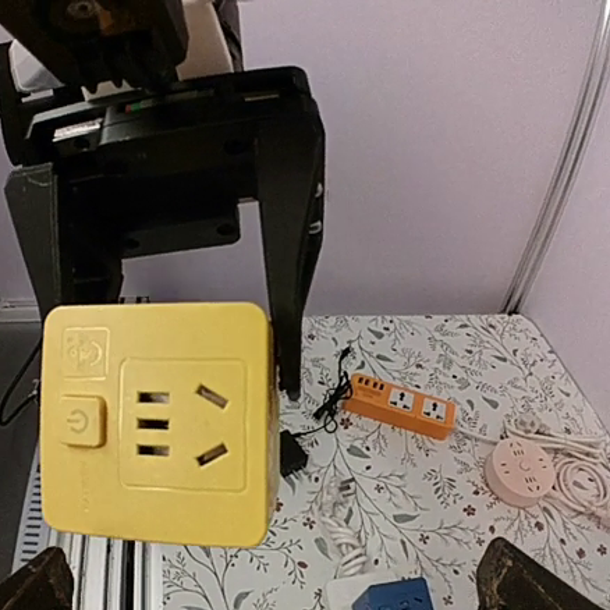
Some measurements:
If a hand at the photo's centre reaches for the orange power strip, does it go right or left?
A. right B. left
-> A
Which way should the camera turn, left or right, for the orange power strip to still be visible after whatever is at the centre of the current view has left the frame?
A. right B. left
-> A
